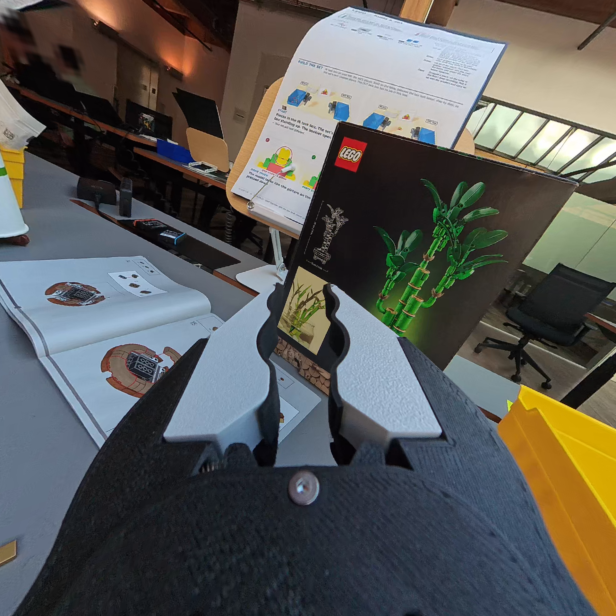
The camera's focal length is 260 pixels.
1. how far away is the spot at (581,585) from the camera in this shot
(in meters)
approx. 0.146 m
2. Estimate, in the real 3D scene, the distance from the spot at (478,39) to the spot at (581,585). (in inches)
approx. 26.1 in
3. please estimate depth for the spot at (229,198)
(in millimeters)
approx. 439 mm
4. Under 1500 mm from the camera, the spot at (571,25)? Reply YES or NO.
NO
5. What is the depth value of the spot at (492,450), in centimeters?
approx. 6.0 cm
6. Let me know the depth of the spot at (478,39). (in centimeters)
approx. 42.0 cm
